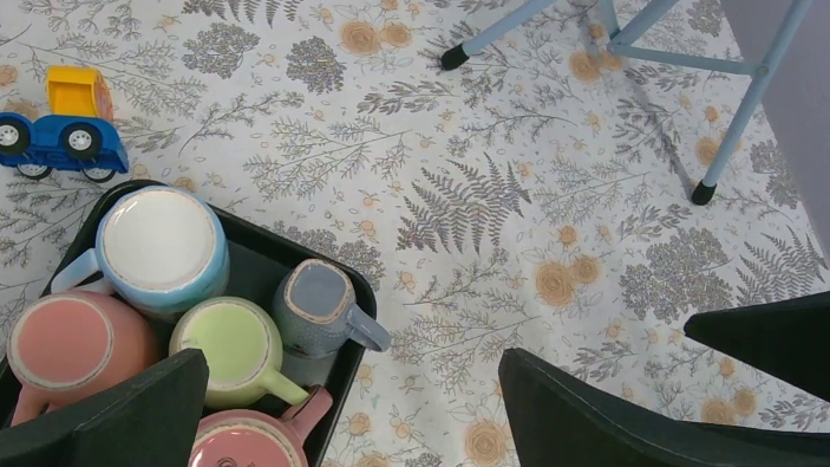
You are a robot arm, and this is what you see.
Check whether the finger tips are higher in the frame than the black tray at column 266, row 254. no
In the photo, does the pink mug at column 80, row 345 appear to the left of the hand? yes
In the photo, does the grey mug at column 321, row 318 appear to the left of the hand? yes
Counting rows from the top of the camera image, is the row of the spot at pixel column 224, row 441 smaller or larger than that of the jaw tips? larger
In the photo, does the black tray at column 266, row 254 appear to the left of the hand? yes
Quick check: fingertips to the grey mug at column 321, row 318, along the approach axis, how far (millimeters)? ~125 millimeters
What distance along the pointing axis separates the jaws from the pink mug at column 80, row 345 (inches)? ~3.3 inches
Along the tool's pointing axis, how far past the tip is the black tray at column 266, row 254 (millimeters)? ~223 millimeters
